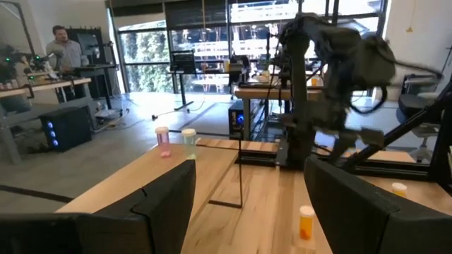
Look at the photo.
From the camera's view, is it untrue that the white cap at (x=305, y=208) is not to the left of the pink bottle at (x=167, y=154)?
No
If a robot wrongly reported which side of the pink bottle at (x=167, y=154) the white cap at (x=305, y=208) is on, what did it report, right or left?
Left
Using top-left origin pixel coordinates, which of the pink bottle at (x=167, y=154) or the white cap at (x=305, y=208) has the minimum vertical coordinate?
The pink bottle
